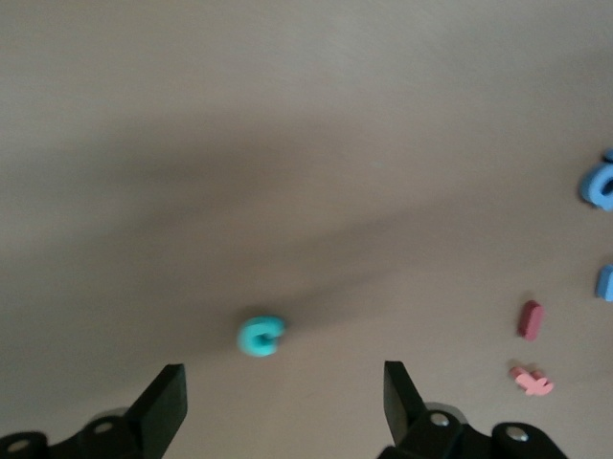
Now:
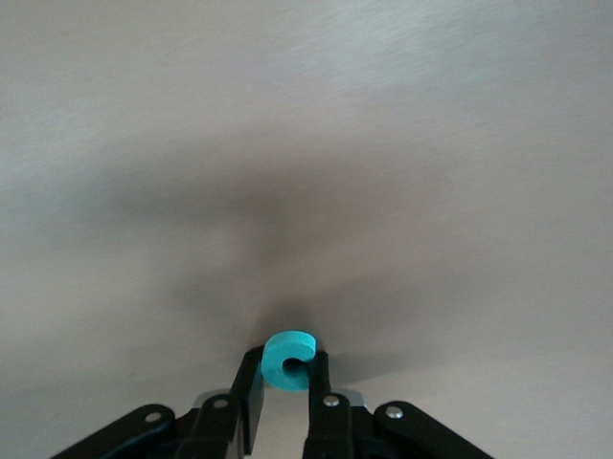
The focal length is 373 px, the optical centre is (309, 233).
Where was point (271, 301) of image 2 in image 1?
[247, 294]
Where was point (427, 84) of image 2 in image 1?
[350, 168]
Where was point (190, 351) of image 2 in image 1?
[190, 326]
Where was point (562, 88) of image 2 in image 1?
[428, 174]
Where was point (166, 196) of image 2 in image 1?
[182, 226]
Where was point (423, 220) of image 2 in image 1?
[346, 246]
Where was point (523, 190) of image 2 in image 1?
[406, 231]
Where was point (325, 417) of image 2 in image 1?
on the gripper
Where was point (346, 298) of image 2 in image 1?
[296, 293]
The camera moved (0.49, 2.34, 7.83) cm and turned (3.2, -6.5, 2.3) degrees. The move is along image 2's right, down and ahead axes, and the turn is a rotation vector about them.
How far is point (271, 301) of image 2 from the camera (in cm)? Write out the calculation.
Same point in image 1: (247, 294)
Lens distortion: small
Corrected for the turn = (247, 294) rotated by (-3.2, 6.5, -2.3) degrees = (292, 316)
Parallax in x = 292 − 271 = 21 px
Pixels from centre = 292 − 309 = -17 px
Depth = (focal length × move right − pixels from centre × move ahead) / parallax = (373 × 0.49 − (-17) × 7.83) / 21 = (182.77 − (-133.11)) / 21 = 315.88 / 21 = 15.0 cm
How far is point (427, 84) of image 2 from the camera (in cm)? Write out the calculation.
Same point in image 1: (350, 168)
Lens distortion: small
Corrected for the turn = (350, 168) rotated by (-3.2, 6.5, -2.3) degrees = (391, 186)
Parallax in y = 186 − 84 = 102 px
Pixels from centre = 186 − 233 = -47 px
Depth = (focal length × move down − pixels from centre × move ahead) / parallax = (373 × 2.34 − (-47) × 7.83) / 102 = (872.82 − (-368.01)) / 102 = 1240.83 / 102 = 12.2 cm
